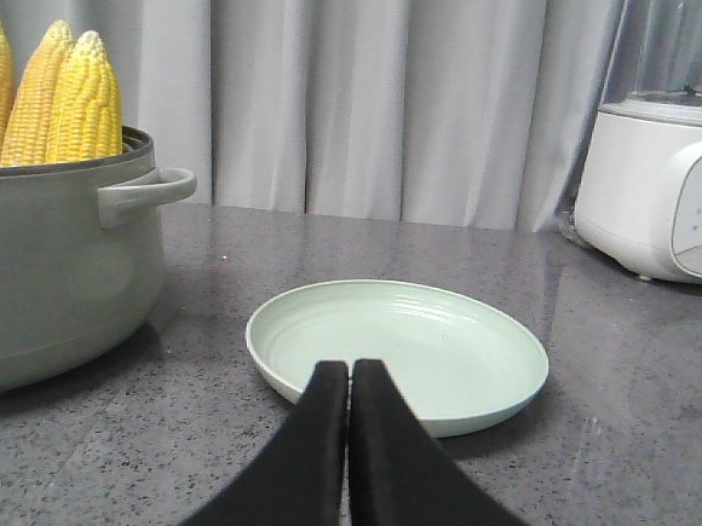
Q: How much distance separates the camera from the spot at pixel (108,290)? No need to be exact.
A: Approx. 36 cm
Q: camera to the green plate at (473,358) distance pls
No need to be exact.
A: Approx. 43 cm
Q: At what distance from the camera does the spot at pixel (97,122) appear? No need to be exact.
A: Approx. 41 cm
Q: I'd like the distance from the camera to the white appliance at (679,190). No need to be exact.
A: Approx. 58 cm
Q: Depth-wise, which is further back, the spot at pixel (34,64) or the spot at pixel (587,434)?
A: The spot at pixel (34,64)
